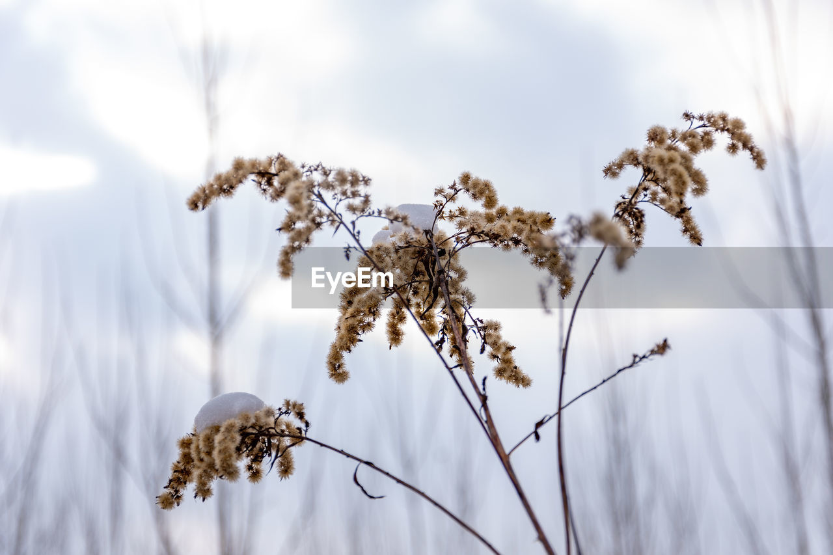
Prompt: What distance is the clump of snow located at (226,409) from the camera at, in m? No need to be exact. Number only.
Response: 0.41

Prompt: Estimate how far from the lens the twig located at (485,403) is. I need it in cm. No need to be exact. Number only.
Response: 38

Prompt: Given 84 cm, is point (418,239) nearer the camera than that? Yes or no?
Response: yes

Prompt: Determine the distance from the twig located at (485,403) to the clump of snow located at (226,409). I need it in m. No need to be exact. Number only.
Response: 0.12

